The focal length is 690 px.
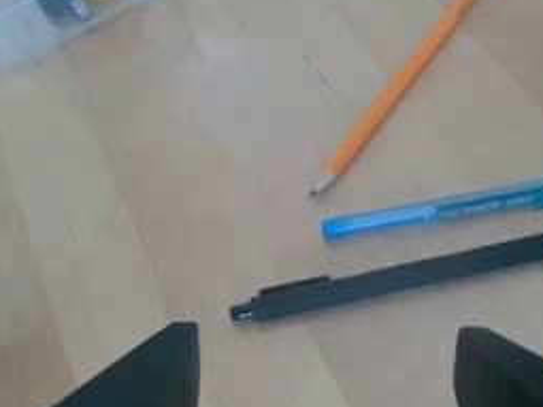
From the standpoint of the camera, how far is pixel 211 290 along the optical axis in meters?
0.29

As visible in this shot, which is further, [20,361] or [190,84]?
[190,84]

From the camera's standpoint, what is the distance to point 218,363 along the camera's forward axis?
0.895 ft

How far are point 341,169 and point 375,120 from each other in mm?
31

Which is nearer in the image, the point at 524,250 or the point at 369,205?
the point at 524,250

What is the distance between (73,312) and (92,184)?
0.226 feet

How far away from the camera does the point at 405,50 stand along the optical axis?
0.35 metres

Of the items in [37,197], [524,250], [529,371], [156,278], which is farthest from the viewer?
[37,197]

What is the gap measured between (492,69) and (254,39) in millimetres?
124

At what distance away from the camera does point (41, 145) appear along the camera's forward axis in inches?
14.09

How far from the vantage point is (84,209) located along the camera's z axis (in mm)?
329

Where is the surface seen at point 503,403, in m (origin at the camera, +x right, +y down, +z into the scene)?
(0.030, 0.026, 0.087)

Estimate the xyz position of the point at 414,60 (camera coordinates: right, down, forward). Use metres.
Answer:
(0.069, -0.069, 0.339)

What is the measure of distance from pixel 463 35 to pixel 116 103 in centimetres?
18.0

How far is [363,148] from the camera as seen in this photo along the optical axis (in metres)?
0.32

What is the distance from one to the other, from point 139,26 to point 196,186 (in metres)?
0.12

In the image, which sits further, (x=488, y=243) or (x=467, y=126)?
(x=467, y=126)

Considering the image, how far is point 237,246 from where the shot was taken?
302 mm

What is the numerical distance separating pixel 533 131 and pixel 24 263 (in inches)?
9.39

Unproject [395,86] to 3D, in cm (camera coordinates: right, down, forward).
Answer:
(5.9, -5.5, 33.2)

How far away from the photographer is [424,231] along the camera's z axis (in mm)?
289

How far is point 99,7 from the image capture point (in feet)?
1.30

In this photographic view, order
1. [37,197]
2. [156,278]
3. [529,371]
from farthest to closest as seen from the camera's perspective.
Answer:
[37,197]
[156,278]
[529,371]
